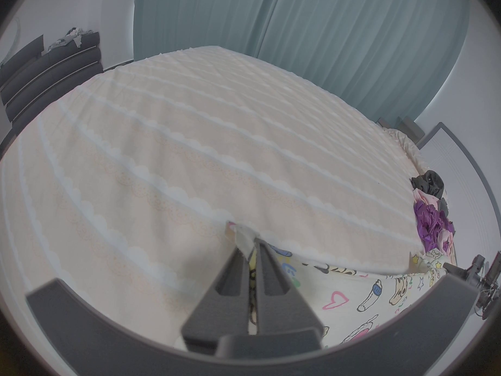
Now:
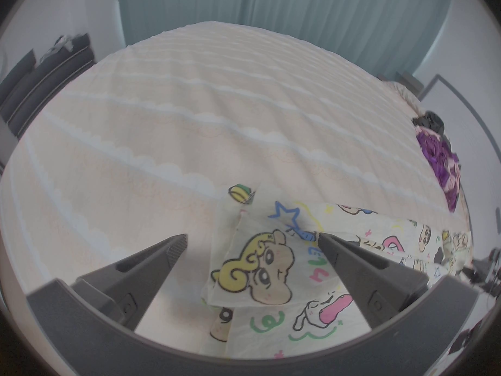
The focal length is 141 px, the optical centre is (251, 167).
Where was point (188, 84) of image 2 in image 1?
[132, 180]
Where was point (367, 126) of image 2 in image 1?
[360, 231]
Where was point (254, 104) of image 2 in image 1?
[205, 234]
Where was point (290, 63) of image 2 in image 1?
[284, 126]
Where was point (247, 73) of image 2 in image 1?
[216, 156]
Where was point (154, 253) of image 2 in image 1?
on the gripper
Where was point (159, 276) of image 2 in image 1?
on the gripper
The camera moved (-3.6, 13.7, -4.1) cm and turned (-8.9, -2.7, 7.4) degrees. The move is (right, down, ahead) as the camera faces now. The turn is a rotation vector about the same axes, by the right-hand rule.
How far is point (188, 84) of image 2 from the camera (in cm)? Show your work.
Same point in image 1: (132, 180)
Lens distortion: too large to triangulate
Depth ≈ 18.5 cm
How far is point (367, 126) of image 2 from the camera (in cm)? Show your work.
Same point in image 1: (360, 231)
Lens distortion: too large to triangulate
Depth ≈ 23.0 cm
